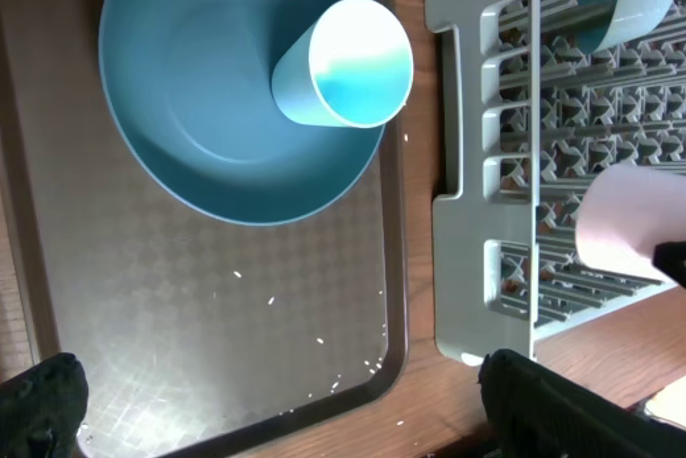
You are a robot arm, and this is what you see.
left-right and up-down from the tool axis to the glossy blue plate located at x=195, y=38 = left: 59 mm, then up: 56 mm
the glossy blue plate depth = 302 mm
